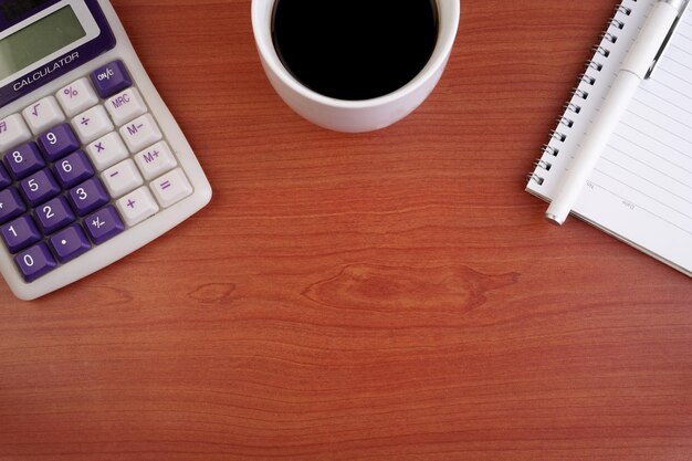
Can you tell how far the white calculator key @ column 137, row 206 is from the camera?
Looks like 45 centimeters.
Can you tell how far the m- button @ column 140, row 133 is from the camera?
Looks like 45 centimeters.
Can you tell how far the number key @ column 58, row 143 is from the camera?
Looks like 44 centimeters.
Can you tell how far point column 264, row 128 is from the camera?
Looks like 47 centimeters.
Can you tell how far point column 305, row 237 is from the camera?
Looks like 47 centimeters.
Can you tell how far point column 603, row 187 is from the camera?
Looks like 46 centimeters.
